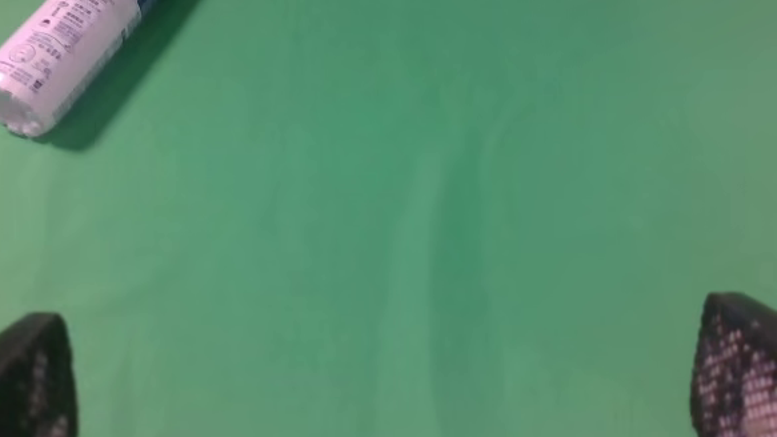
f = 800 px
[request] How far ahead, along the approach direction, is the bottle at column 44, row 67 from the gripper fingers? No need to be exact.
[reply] About 13 in, forward only.
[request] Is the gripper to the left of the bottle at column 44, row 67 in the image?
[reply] no
